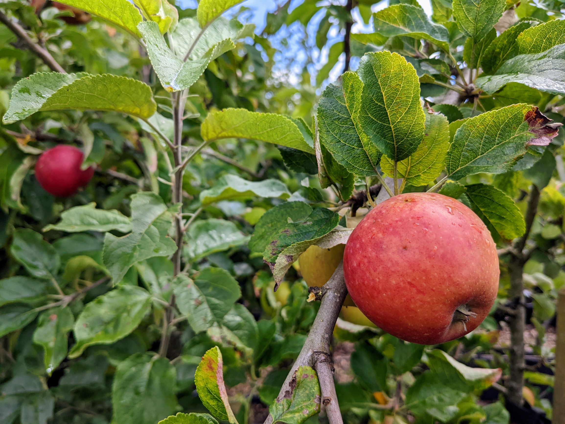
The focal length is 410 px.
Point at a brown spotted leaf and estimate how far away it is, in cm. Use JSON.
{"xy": [496, 139], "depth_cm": 21.3}
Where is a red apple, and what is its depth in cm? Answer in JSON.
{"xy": [422, 267], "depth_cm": 19.7}
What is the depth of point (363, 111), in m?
0.213
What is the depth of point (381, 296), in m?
0.203
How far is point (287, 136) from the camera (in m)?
0.263
